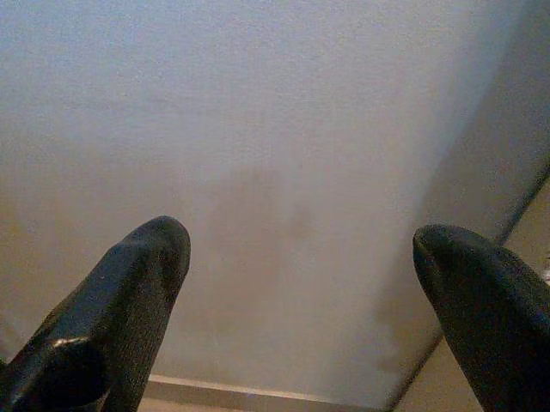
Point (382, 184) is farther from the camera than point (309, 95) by 49 millimetres.
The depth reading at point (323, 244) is 413 millimetres.
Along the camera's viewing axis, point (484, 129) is 308 millimetres out.
